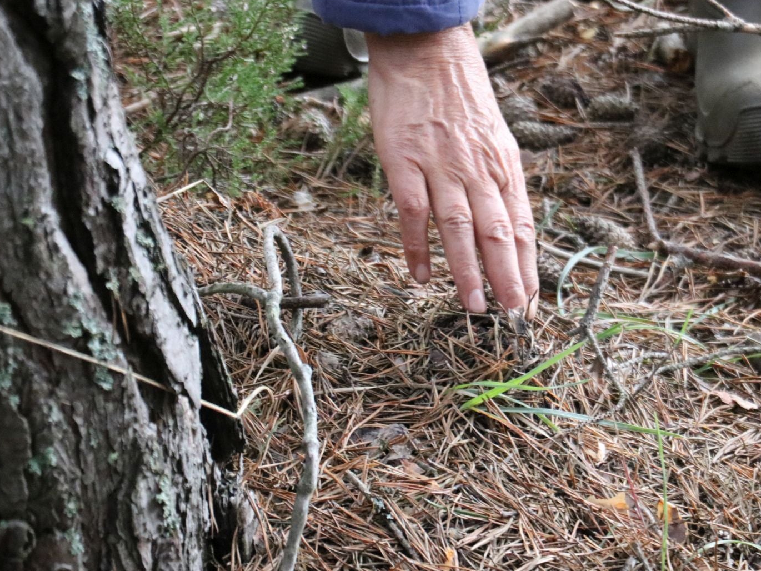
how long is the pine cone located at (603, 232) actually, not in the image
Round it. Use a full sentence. The object referred to as the pine cone located at (603, 232) is roughly 5 centimeters long.
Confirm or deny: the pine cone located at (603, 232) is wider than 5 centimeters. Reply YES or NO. NO
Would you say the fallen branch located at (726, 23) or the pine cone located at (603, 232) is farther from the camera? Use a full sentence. Between the fallen branch located at (726, 23) and the pine cone located at (603, 232), the more distant from the lens is the pine cone.
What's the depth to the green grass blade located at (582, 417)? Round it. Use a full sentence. The range from the camera to the green grass blade located at (582, 417) is 72 centimeters.
